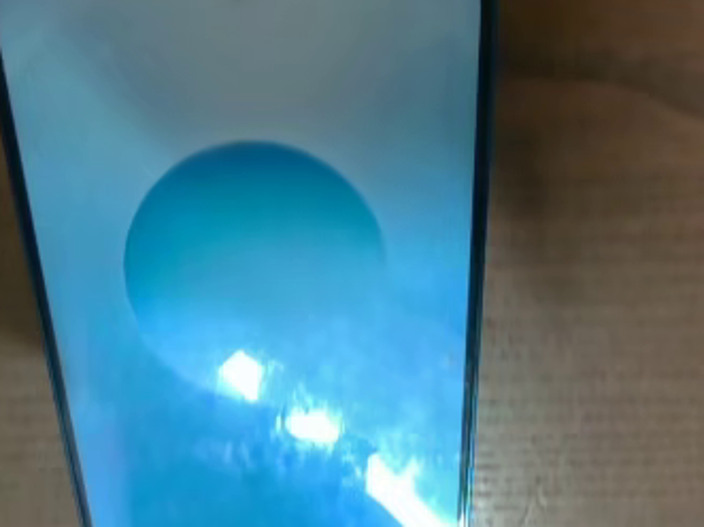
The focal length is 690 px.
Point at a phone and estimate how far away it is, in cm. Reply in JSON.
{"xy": [245, 98], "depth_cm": 10.5}
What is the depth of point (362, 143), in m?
0.107
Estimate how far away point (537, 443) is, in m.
0.138
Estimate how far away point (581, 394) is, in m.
0.134
